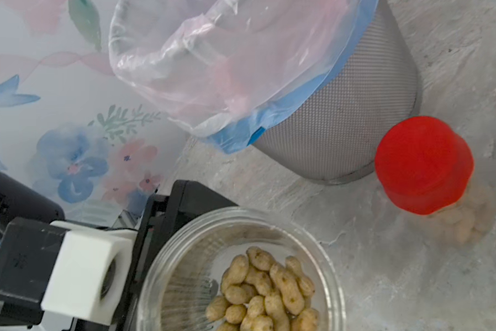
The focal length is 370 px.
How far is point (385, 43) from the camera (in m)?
0.382
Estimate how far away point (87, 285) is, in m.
0.153
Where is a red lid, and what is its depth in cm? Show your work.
Position in the image: (425, 162)
Opposite edges: (401, 122), (446, 205)
Apparent size = √((446 - 401)² + (205 - 122)²) = 94 px
Physical size ≈ 7.1 cm
Depth = focal length × physical size / apparent size = 370 × 7.1 / 94 = 27.9 cm
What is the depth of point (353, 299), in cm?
41.0
